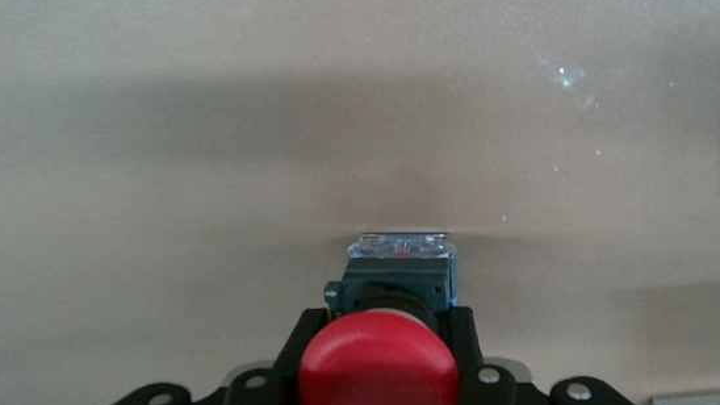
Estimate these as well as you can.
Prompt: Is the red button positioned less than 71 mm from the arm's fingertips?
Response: yes

